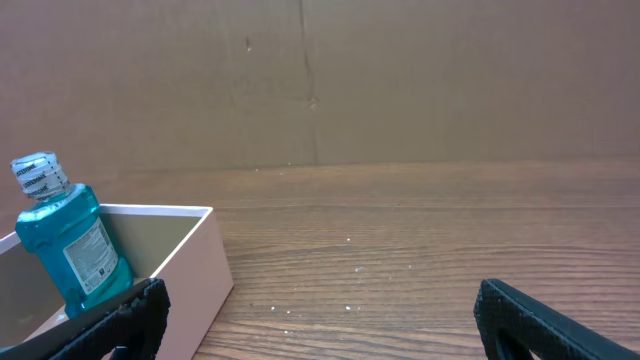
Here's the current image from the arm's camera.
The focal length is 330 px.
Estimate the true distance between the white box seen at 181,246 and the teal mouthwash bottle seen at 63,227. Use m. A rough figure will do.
About 0.12 m.
